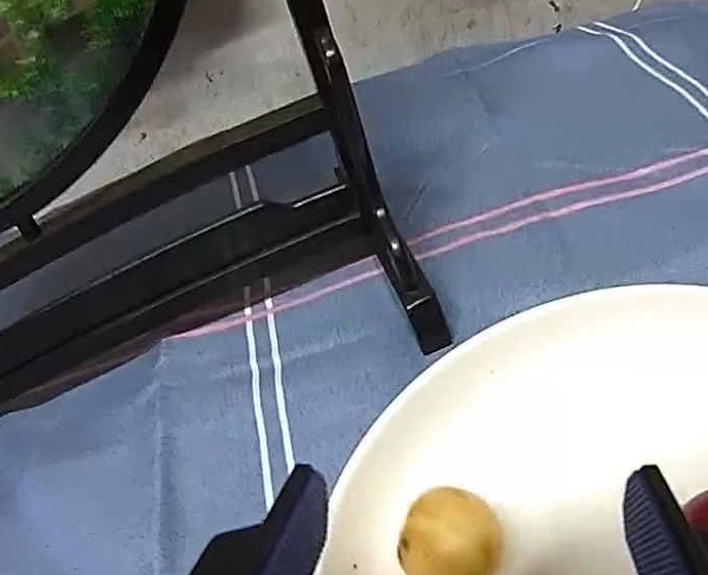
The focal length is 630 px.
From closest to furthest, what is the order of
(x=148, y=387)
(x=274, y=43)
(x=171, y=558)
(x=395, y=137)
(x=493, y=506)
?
(x=493, y=506), (x=171, y=558), (x=148, y=387), (x=395, y=137), (x=274, y=43)

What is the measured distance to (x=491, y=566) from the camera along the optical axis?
210 millimetres

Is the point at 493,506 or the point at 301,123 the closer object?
the point at 493,506

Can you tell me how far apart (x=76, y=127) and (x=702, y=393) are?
0.305m

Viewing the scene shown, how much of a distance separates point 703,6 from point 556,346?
0.392m

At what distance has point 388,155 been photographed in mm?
422

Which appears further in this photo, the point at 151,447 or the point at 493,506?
the point at 151,447

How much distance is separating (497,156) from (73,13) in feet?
0.854

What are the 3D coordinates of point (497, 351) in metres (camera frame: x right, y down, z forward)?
(0.060, 0.027, 0.259)

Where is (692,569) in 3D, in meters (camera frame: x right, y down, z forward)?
(0.048, 0.042, 0.076)

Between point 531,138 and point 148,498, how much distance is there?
1.009ft

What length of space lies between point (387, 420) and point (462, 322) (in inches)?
3.29

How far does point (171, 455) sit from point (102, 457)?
0.155 feet

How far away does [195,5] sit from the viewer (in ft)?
2.815

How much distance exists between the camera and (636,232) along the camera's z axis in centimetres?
30.6

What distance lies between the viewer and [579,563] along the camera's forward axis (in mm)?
209

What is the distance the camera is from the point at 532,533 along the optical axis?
22.3 centimetres

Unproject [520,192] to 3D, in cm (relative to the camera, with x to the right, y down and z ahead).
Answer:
(9.5, -5.6, 35.3)

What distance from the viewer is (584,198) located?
333 millimetres

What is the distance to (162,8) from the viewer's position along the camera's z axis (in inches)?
9.77

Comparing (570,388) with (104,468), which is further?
(104,468)

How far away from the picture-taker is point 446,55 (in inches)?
19.14

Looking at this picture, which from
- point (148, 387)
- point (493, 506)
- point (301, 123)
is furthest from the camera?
point (148, 387)
